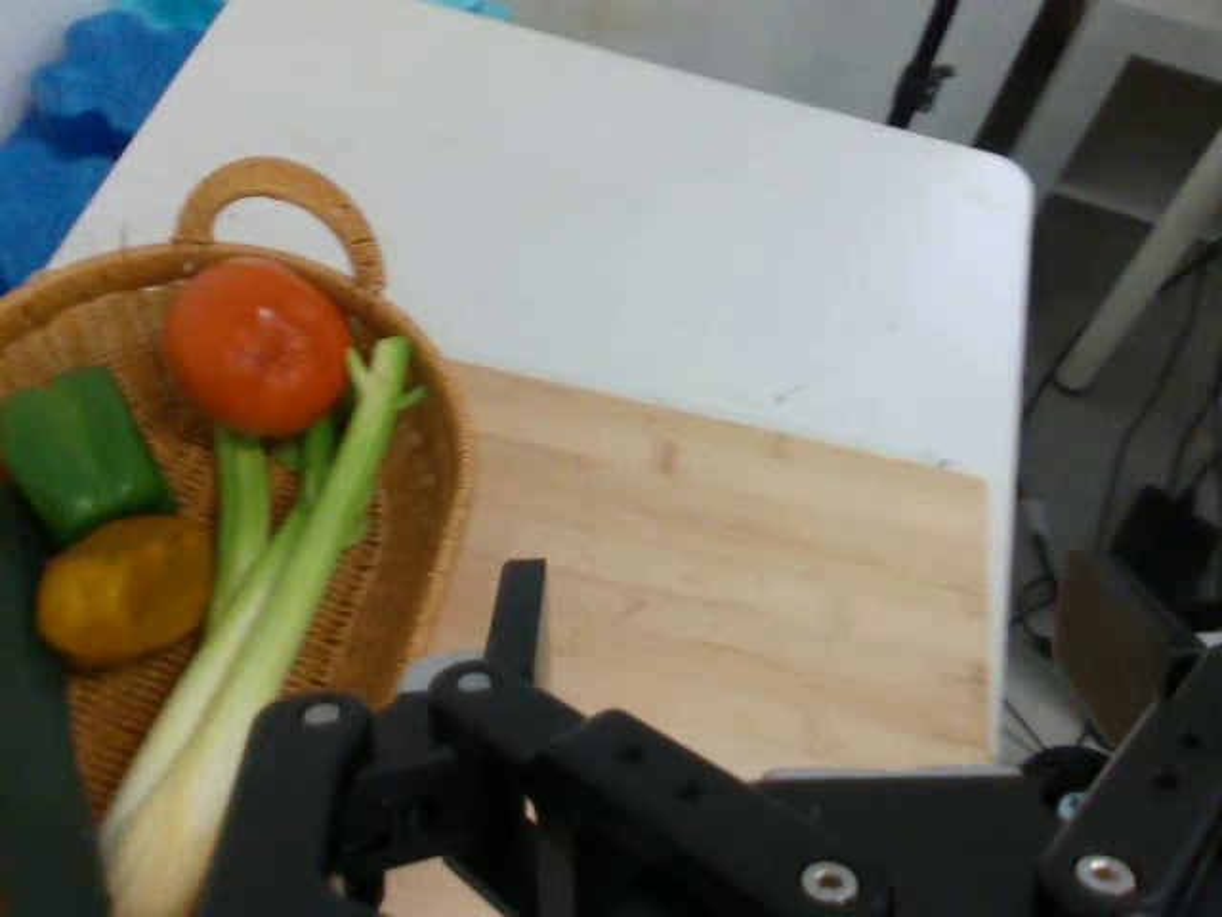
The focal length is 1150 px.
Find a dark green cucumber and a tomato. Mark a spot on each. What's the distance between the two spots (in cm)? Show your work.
Dark green cucumber: pixel (48, 849), depth ≈ 43.3 cm
Tomato: pixel (256, 342), depth ≈ 56.2 cm
Difference across the image ≈ 20.5 cm
Depth difference = 56.2 − 43.3 = 12.9 cm
Straight-line distance = √(difference across the image² + depth difference²) = √(20.5² + 12.9²) = 24.2 cm
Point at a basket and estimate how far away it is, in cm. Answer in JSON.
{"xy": [96, 310], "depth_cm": 60.7}
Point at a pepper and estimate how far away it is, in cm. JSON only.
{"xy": [79, 457], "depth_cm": 54.3}
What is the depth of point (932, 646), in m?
0.620
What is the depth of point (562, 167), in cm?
81.3
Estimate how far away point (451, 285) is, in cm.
74.0
